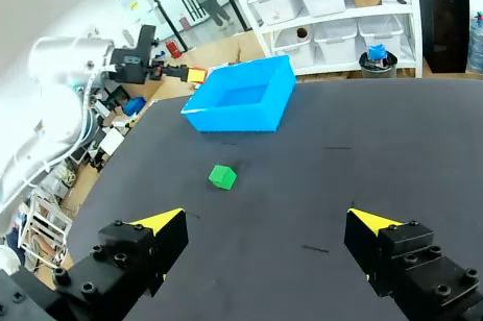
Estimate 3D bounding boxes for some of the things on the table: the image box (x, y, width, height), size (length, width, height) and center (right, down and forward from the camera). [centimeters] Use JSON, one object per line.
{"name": "green cube", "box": [209, 165, 28, 25], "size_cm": [3.4, 3.4, 2.7], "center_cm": [-3.1, 3.3, 38.1]}

